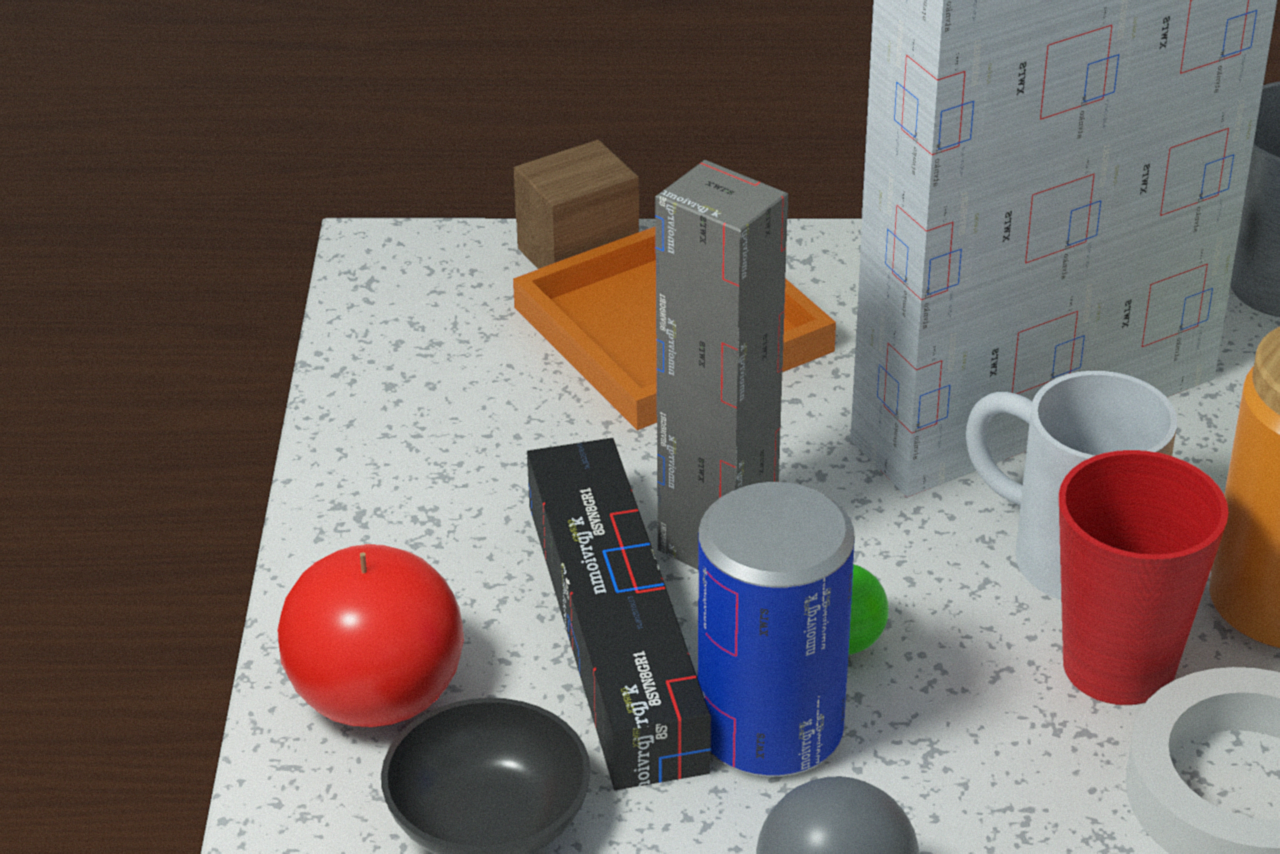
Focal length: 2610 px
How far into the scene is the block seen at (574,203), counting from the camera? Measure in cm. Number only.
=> 141.7
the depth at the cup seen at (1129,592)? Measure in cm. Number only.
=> 113.6
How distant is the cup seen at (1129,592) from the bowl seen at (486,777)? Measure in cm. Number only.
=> 29.3
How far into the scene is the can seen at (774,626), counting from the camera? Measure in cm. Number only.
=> 109.4
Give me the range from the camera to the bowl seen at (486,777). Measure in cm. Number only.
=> 115.3
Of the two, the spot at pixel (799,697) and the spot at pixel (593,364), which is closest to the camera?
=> spot at pixel (799,697)
